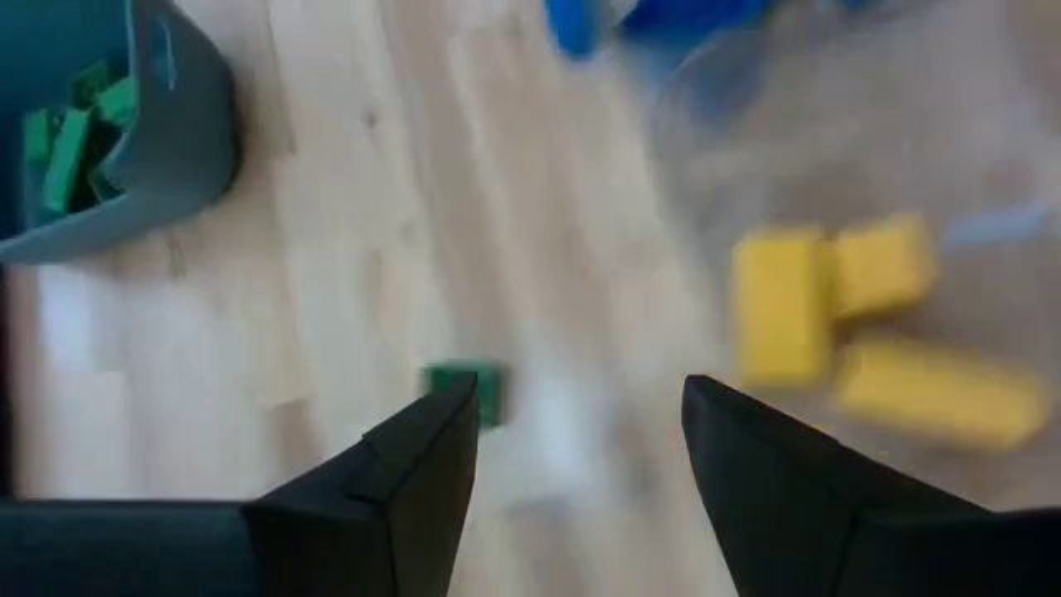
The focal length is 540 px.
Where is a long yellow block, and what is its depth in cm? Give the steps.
Position in the image: (780, 272)
Edges: (774, 228), (787, 387)
Size in the image = √((787 - 774)² + (387 - 228)²) = 160 px
True size ≈ 6.7 cm
Depth = focal length · true size / size in the image = 540 · 6.7 / 160 = 22.6 cm
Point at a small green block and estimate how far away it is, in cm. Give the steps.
Position in the image: (60, 179)
Edges: (51, 210), (80, 109)
Size in the image = √((80 - 51)² + (210 - 109)²) = 105 px
True size ≈ 6.5 cm
Depth = focal length · true size / size in the image = 540 · 6.5 / 105 = 33.4 cm
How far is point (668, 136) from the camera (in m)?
0.277
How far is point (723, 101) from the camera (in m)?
0.272
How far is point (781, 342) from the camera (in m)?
0.220
